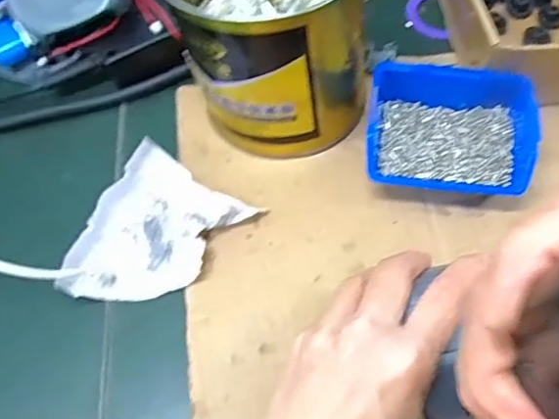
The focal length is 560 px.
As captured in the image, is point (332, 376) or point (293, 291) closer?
point (332, 376)

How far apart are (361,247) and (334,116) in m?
0.093

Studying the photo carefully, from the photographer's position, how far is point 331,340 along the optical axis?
24.8cm

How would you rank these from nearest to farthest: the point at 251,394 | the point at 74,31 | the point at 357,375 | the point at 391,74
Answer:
the point at 357,375 < the point at 251,394 < the point at 391,74 < the point at 74,31

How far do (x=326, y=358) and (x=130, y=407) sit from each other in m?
0.145

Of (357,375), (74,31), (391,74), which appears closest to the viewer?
(357,375)

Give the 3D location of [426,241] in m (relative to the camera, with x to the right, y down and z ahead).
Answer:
(0.097, 0.021, 0.355)

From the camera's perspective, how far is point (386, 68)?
1.218ft

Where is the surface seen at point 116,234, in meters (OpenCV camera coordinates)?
(-0.099, 0.015, 0.384)

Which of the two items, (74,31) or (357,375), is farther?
(74,31)

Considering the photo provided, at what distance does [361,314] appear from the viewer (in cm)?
24.9

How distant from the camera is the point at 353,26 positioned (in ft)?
1.150

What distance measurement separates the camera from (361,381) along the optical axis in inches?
9.29

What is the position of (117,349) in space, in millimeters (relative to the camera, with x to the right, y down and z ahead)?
(-90, 81, 356)

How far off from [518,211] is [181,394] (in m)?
0.241

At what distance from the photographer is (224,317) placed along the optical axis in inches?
13.91

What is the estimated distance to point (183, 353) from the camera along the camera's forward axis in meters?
0.347

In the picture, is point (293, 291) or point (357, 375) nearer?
point (357, 375)

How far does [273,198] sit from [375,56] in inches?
5.70

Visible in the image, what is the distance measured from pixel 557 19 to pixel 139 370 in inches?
15.66

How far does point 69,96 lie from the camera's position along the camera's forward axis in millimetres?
444

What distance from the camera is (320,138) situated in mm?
384

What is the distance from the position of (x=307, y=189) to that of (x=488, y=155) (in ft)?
0.412
